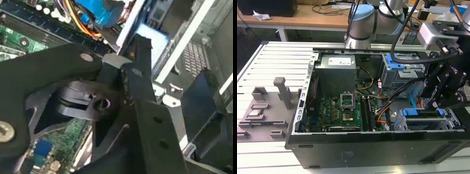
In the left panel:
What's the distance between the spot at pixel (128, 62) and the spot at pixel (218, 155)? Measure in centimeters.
5.3 centimeters
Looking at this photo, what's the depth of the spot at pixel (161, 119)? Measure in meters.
0.089 meters
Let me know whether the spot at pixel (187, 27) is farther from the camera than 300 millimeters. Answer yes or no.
No
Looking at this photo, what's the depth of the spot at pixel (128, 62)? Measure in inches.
5.0 inches
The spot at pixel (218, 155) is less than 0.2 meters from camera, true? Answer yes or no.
Yes
